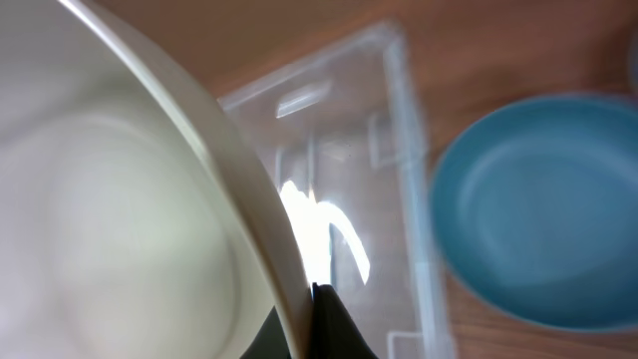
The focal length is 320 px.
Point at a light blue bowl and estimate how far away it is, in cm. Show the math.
Location: (534, 198)
Opposite edges: (534, 99), (534, 322)
Apparent size = 322 - 99 = 223 px
Physical size ≈ 20.1 cm
Depth = focal length · physical size / apparent size = 320 · 20.1 / 223 = 28.8 cm
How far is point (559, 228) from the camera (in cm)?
29.8
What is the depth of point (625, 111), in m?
0.255
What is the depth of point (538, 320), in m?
0.282
